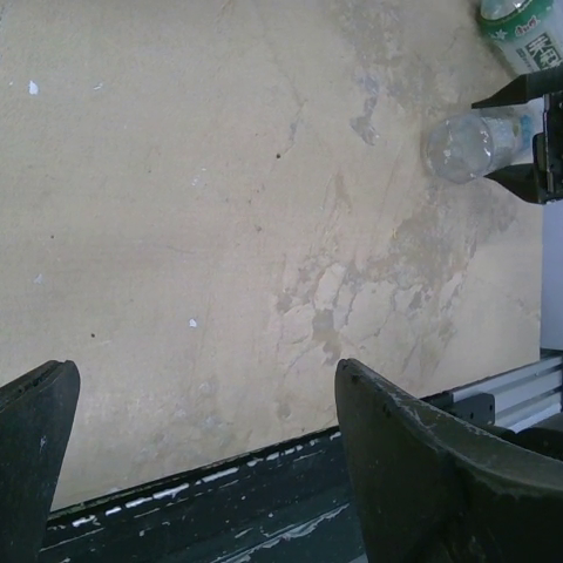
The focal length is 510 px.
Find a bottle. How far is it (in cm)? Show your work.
Position in the image: (480, 140)
Endpoints: (472, 110), (492, 170)
Size in the image = √((492 - 472)² + (170 - 110)²) = 63 px
Actual size ≈ 6.1 cm
Depth = focal length · actual size / size in the image = 510 · 6.1 / 63 = 49.4 cm
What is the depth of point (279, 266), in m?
0.373
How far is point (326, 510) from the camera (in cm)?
40.4
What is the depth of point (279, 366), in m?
0.377
